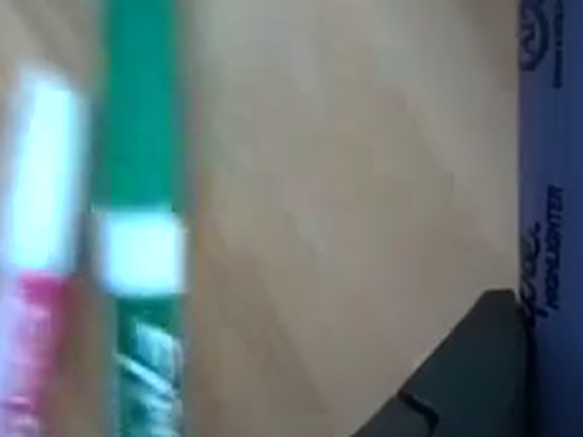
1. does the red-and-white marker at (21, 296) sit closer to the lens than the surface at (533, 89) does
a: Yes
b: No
b: No
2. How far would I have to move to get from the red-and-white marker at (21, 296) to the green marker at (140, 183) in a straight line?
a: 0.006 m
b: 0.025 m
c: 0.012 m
b: 0.025 m
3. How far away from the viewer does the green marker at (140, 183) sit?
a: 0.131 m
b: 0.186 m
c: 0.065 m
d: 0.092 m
a: 0.131 m
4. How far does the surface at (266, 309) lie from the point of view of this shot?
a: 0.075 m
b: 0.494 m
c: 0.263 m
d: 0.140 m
d: 0.140 m
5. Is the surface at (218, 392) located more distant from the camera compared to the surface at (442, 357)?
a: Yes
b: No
a: Yes
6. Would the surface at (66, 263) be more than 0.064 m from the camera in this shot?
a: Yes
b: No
a: Yes
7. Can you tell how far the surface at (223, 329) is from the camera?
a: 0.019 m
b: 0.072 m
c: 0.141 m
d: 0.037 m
c: 0.141 m
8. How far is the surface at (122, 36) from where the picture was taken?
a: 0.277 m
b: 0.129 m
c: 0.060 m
b: 0.129 m
